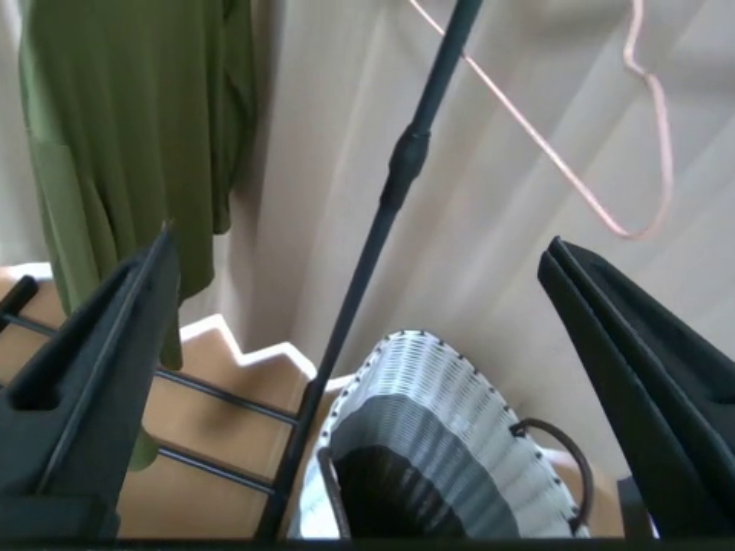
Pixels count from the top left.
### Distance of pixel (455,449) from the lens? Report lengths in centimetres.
Roughly 88.1 centimetres from the viewpoint.

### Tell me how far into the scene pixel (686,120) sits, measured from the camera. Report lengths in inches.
Roughly 28.5 inches from the viewpoint.

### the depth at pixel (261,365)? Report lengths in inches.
Somewhere near 45.8 inches.

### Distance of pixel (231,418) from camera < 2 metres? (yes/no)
yes

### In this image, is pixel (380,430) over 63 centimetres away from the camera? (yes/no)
yes

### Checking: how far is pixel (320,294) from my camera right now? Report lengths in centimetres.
It's about 109.0 centimetres away.

